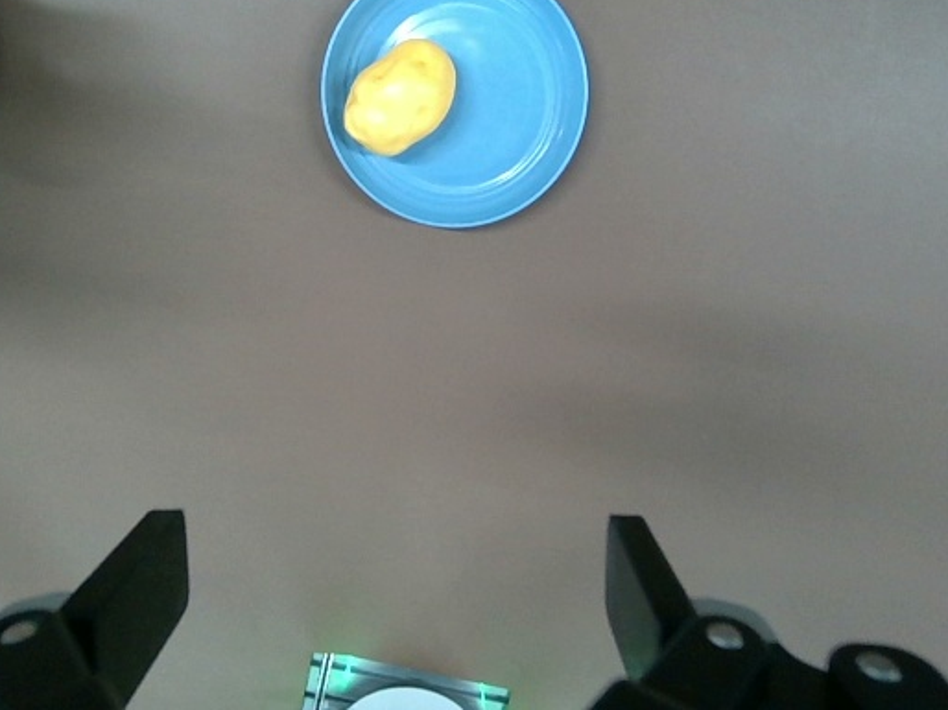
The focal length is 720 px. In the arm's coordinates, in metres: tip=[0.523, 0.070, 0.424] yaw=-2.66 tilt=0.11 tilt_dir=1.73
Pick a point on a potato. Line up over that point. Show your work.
Potato: at (402, 98)
Where the gripper would land: (450, 229)
Error right in the image ~ -0.032 m
Error up in the image ~ 0.101 m
Image right, in the arm's axes = (cos(yaw), sin(yaw)) = (cos(-2.66), sin(-2.66)) = (-0.886, -0.463)
Image up, in the arm's axes = (-sin(yaw), cos(yaw)) = (0.463, -0.886)
Move = error right * image right + error up * image up = -0.032 * (-0.886, -0.463) + 0.101 * (0.463, -0.886) = (0.075, -0.075) m
New position = tip + move = (0.523, 0.070) + (0.075, -0.075) = (0.598, -0.005) m
Length of the move = sqrt(0.075**2 + (-0.075)**2) = 0.106 m
Lined up before the move (within 0.02 m)? 0.106 >= 0.02, so no
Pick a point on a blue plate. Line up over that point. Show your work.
Blue plate: at (500, 174)
Where the gripper would land: (450, 229)
Error right in the image ~ 0.039 m
Error up in the image ~ 0.044 m
Image right, in the arm's axes = (cos(yaw), sin(yaw)) = (cos(-2.66), sin(-2.66)) = (-0.886, -0.463)
Image up, in the arm's axes = (-sin(yaw), cos(yaw)) = (0.463, -0.886)
Move = error right * image right + error up * image up = 0.039 * (-0.886, -0.463) + 0.044 * (0.463, -0.886) = (-0.014, -0.057) m
New position = tip + move = (0.523, 0.070) + (-0.014, -0.057) = (0.509, 0.013) m
Length of the move = sqrt((-0.014)**2 + (-0.057)**2) = 0.059 m
Lined up before the move (within 0.02 m)? 0.059 >= 0.02, so no
